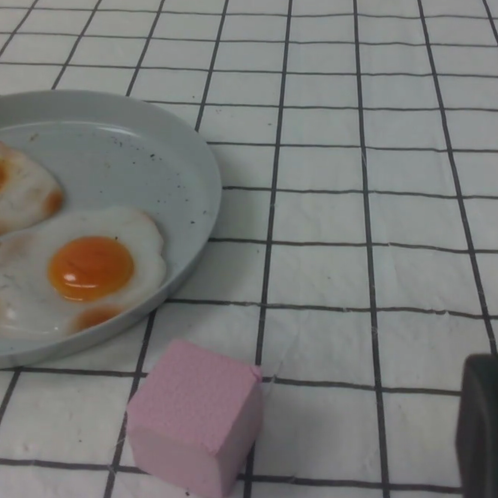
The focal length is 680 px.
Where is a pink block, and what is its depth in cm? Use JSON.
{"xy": [195, 409], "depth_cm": 22.2}
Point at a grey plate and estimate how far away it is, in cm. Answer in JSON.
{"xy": [125, 155], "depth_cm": 37.6}
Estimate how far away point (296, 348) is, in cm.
28.0
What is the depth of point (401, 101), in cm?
41.3
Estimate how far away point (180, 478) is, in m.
0.232
